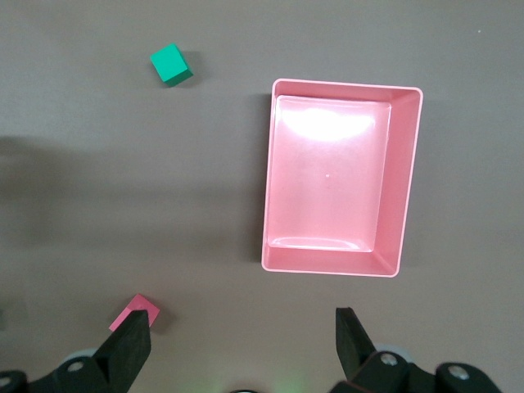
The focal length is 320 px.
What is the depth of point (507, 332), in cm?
68.6
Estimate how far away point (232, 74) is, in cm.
59.4
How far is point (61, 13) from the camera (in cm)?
57.6
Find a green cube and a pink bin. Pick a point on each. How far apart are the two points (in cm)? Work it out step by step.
Green cube: at (171, 63), depth ≈ 54.1 cm
Pink bin: at (406, 179), depth ≈ 54.1 cm
Difference in the image plane ≈ 45.0 cm
Depth difference = 54.1 − 54.1 = 0.0 cm
Total distance = √(difference in the image plane² + depth difference²) = √(45.0² + 0.0²) = 45.0 cm
